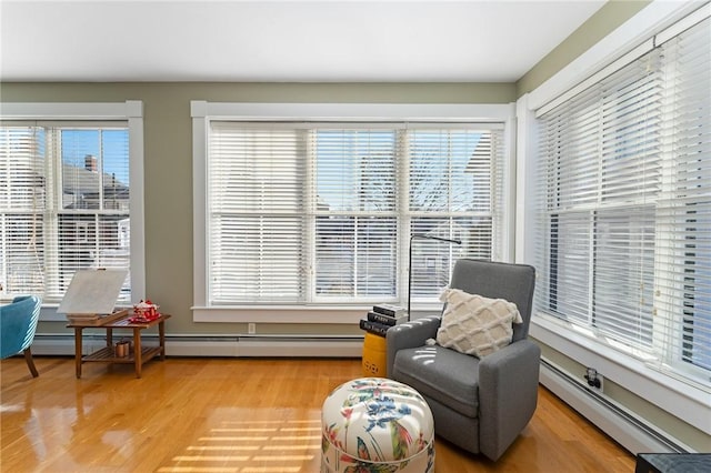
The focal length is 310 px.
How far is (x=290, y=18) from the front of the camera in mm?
2018

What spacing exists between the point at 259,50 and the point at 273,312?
2228mm

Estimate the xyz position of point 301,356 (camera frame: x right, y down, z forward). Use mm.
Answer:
(-514, 1150, 2949)

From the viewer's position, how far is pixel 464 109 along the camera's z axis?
9.45 ft

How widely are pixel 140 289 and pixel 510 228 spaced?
140 inches

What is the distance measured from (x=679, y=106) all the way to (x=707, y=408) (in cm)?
140

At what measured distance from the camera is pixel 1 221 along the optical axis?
2992 millimetres

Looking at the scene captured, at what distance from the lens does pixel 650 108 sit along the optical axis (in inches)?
65.7

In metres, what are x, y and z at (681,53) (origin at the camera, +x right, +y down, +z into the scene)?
(1.60, -0.90, 1.52)

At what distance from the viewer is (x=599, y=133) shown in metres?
2.01

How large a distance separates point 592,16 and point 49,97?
4524 millimetres

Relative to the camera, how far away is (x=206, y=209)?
2920 mm

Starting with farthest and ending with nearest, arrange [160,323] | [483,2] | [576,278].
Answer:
[160,323]
[576,278]
[483,2]

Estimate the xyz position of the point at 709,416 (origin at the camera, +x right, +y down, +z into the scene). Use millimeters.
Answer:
(1514, 773, 1323)

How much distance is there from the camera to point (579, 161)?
85.9 inches

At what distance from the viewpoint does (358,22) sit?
6.74 feet

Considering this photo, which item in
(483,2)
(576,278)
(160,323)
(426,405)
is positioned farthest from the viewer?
(160,323)

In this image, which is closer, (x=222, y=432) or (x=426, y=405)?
(x=426, y=405)

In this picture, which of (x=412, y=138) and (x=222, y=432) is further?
(x=412, y=138)

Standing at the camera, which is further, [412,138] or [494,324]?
[412,138]

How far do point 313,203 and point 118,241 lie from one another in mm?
1956

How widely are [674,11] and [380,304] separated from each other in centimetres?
246

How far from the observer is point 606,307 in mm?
1952
